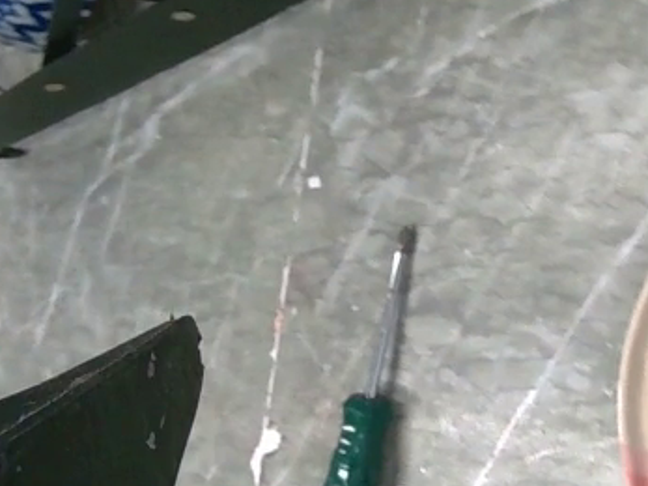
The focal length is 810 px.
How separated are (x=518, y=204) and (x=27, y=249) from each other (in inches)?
13.58

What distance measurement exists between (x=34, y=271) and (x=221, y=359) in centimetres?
17.1

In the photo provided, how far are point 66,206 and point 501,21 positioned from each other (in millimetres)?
302

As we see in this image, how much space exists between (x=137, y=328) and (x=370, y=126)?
0.624ft

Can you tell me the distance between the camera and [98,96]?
439 mm

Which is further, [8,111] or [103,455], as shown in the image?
[8,111]

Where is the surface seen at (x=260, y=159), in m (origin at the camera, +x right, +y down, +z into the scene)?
(-0.029, -0.040, 0.401)

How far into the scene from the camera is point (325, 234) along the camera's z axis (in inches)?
14.70

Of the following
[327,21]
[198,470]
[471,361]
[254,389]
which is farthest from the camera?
[198,470]

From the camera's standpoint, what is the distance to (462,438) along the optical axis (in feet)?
1.071

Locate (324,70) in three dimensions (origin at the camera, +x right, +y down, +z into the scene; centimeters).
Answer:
(0.1, -7.8, 37.3)

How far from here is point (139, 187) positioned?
1.520ft

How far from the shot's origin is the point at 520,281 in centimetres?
30.7

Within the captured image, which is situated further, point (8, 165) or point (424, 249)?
point (8, 165)

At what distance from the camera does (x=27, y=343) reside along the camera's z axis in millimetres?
540

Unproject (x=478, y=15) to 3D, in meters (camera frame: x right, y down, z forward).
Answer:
(0.062, -0.091, 0.318)

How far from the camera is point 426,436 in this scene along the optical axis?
0.339 m

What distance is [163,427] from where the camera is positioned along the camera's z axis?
13.8cm

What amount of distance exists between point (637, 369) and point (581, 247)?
4.9cm

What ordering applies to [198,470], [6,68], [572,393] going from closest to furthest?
[572,393], [198,470], [6,68]

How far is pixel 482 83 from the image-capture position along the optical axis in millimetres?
317

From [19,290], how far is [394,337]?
0.294 m

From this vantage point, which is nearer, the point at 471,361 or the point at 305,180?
the point at 471,361
